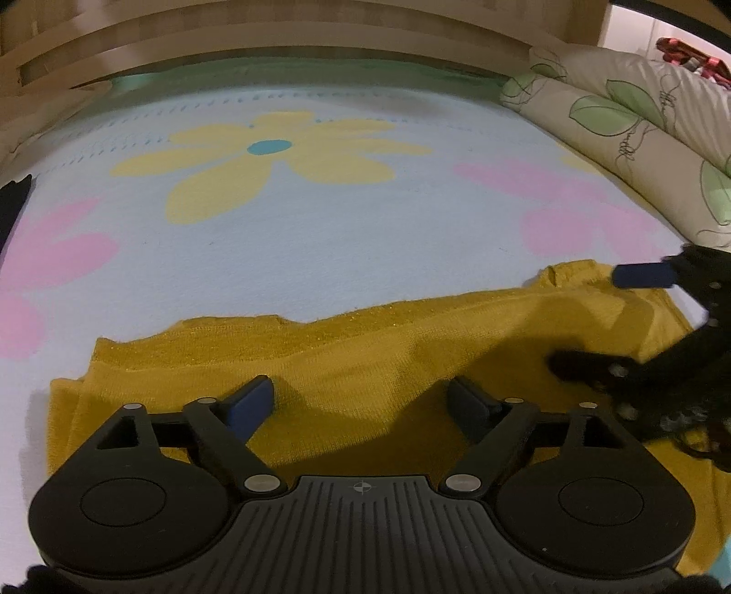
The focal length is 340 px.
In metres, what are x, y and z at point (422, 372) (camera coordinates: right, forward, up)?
(0.024, 0.138, -0.027)

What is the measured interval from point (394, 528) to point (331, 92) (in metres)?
0.584

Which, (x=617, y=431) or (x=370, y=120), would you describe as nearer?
(x=617, y=431)

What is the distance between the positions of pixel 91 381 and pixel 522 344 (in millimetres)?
199

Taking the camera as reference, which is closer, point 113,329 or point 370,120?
point 113,329

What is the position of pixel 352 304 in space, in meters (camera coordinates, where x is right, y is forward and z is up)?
(-0.006, 0.181, 0.001)

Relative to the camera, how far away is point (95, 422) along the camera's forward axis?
103 millimetres

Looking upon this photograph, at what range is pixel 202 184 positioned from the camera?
0.830 feet

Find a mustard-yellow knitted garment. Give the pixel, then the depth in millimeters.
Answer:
[319,347], 144 millimeters

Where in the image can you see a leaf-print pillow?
[640, 123]

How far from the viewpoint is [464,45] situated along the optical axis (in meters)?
0.720

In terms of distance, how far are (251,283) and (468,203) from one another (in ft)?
0.624

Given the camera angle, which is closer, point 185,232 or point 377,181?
point 185,232

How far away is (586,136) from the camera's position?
1.452 ft

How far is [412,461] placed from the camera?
0.119 m

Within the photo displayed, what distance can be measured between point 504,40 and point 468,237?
955 millimetres

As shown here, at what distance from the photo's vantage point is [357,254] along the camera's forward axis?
209 millimetres

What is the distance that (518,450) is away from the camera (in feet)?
0.242

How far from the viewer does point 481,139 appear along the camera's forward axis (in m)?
0.403

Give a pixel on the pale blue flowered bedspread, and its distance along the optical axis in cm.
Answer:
[319,238], 21.7 cm
